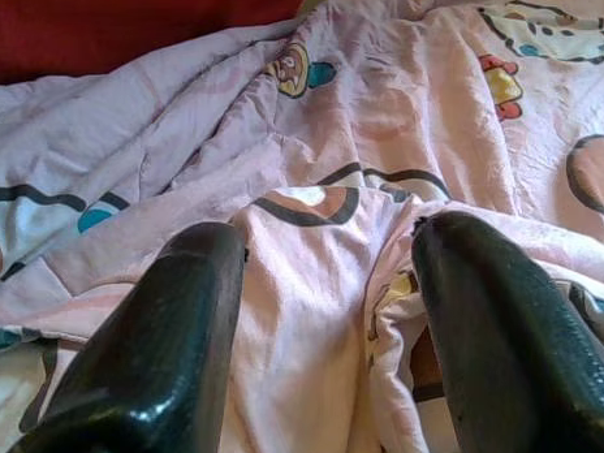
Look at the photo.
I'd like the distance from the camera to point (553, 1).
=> 0.782 m
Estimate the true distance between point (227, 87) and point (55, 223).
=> 0.214 m
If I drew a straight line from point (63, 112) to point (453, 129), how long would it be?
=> 0.360 m
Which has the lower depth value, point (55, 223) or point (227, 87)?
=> point (55, 223)
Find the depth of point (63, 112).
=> 0.408 m
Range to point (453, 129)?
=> 0.526 m
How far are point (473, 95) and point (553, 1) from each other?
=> 0.358 m
